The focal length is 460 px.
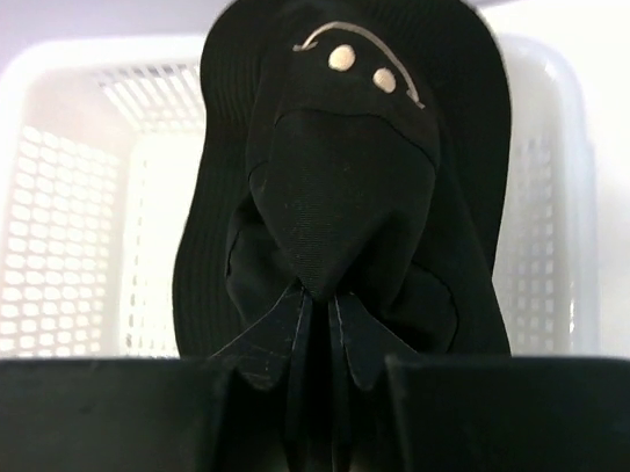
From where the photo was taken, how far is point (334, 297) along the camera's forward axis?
119 mm

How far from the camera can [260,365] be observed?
7.6cm

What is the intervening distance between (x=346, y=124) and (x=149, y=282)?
28.1cm

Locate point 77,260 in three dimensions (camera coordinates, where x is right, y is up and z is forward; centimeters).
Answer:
(-17.3, -1.8, 33.4)

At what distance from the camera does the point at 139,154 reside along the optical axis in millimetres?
374

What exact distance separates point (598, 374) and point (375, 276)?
0.097 metres

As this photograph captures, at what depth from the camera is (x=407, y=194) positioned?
5.34 inches

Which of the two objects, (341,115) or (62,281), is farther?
(62,281)

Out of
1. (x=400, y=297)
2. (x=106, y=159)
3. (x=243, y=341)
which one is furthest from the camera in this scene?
(x=106, y=159)

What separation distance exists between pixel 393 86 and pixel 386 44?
0.082ft

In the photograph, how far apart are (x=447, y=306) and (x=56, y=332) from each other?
287 mm

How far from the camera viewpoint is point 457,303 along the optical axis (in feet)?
0.480

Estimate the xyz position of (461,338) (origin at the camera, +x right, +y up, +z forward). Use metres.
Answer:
(0.046, -0.032, 0.145)

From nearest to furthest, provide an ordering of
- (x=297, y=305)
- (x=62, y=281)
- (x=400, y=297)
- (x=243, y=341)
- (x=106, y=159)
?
(x=243, y=341)
(x=297, y=305)
(x=400, y=297)
(x=62, y=281)
(x=106, y=159)

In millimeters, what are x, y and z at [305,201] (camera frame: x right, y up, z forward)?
(-3, 10, 132)

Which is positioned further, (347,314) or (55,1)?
(55,1)

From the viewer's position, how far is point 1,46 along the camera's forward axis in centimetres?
32.1

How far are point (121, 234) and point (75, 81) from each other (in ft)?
0.414

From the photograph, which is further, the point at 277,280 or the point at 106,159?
the point at 106,159

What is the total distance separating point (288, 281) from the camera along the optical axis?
0.143m

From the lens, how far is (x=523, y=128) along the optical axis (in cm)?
27.4

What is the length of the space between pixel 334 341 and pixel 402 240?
5.1 cm

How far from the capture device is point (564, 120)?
0.247m
